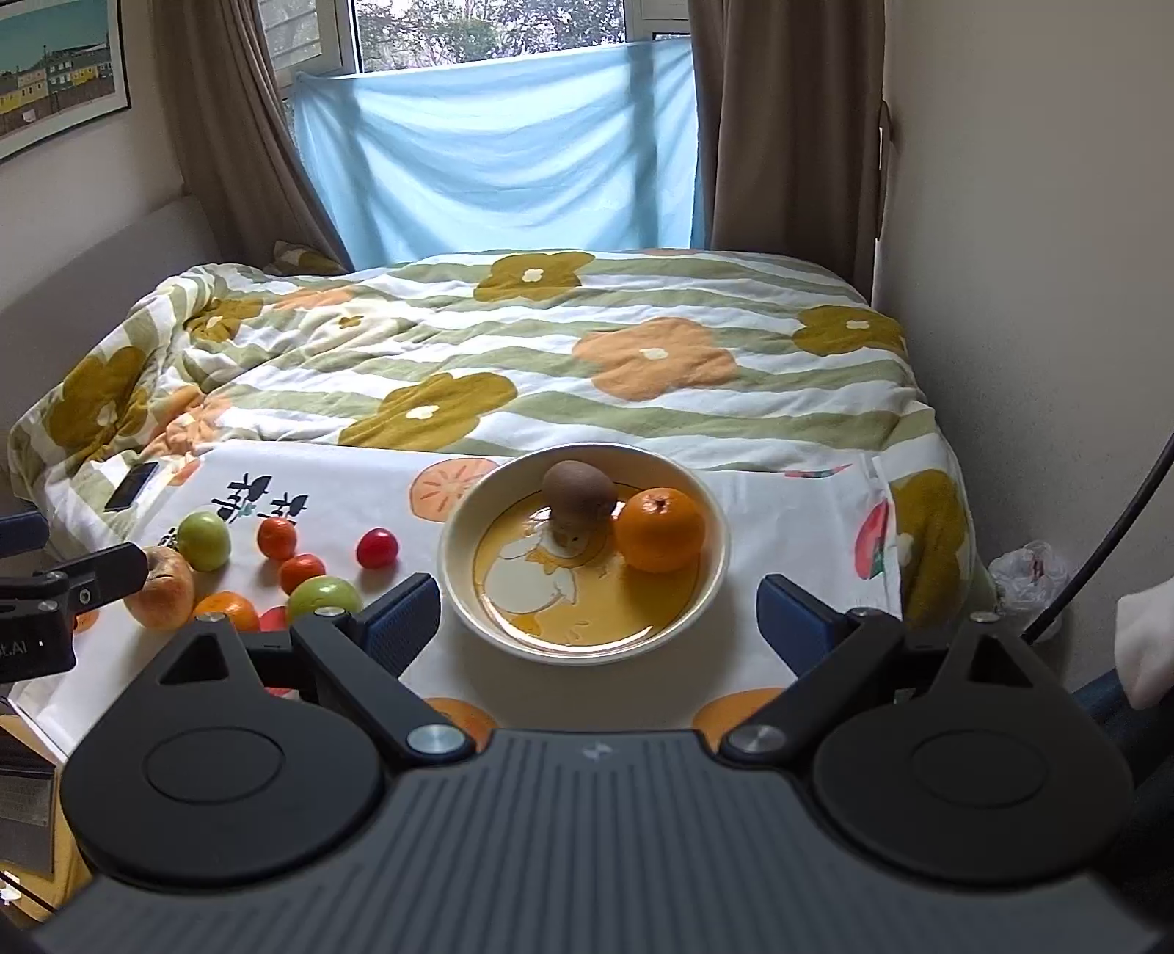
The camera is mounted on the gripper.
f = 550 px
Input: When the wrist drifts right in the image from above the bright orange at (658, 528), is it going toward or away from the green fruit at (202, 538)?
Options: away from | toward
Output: away from
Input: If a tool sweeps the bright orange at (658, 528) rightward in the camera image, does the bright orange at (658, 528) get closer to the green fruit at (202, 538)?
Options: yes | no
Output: no
